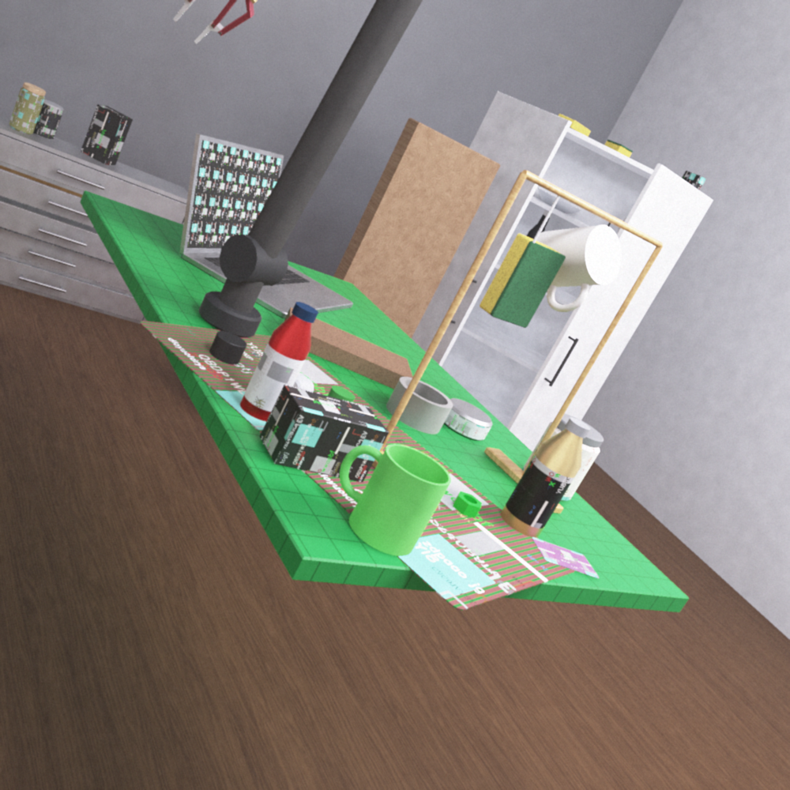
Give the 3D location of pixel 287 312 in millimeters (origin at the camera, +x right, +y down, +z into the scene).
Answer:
(-186, -144, 1489)

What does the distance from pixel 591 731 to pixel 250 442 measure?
4.800ft

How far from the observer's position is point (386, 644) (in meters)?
1.994

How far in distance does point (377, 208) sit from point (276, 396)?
153.0cm

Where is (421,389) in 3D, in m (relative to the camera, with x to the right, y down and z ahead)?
(0.043, -0.010, 1.379)

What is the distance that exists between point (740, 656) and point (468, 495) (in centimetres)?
225.3

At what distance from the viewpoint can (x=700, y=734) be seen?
7.572ft

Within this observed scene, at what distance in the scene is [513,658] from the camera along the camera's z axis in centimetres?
220.5

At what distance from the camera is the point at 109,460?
2.151 m

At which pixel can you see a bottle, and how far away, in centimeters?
(546, 480), 110.5 centimeters

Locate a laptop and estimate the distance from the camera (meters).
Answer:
[232, 210], 1.679 meters

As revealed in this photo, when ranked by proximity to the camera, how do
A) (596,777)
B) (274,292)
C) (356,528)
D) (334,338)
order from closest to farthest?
(356,528) < (334,338) < (274,292) < (596,777)

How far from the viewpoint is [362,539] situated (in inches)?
35.69

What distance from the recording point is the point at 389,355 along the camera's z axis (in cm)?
150.3

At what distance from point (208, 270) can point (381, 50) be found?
0.549 m

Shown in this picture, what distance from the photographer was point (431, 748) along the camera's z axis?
5.690 feet

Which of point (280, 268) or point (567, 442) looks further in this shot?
point (280, 268)

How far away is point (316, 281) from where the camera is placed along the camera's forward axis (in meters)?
1.844

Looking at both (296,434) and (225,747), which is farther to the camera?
(225,747)
